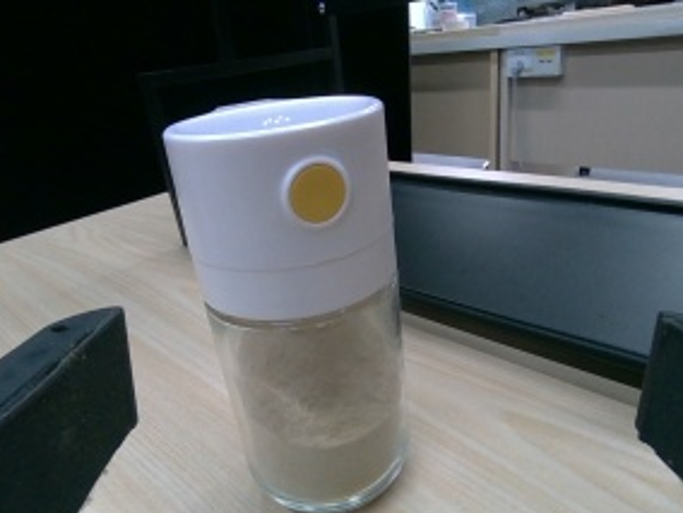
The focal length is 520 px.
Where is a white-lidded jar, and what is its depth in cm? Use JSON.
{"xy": [280, 162], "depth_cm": 11.9}
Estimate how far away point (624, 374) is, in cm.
23.1
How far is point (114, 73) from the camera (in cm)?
123.4
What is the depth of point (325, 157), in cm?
12.1
